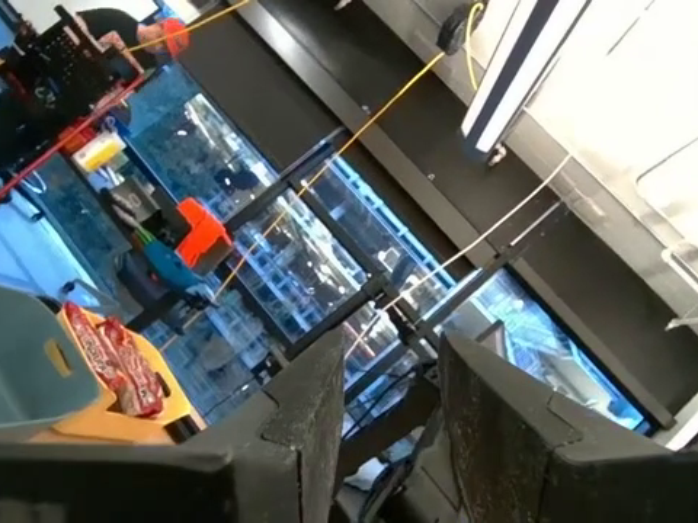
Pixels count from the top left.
Give me the range from the camera to the spot at pixel [413, 339]. Give it in feet. Digits only. Answer: 5.1
In the actual world, the spot at pixel [217, 102] is how far from the spot at pixel [524, 483]? Give it in feet. Digits only. Answer: 13.0
What depth would a depth sensor at the camera report for the spot at pixel [524, 483]? Give it in feet. Digits only. Answer: 0.2
How far from the camera would you say the spot at pixel [278, 199] is? Give it in feet. Digits only. Answer: 12.0
Who is nearer to the camera, the spot at pixel [546, 323] or the spot at pixel [61, 102]? Answer: spot at pixel [61, 102]
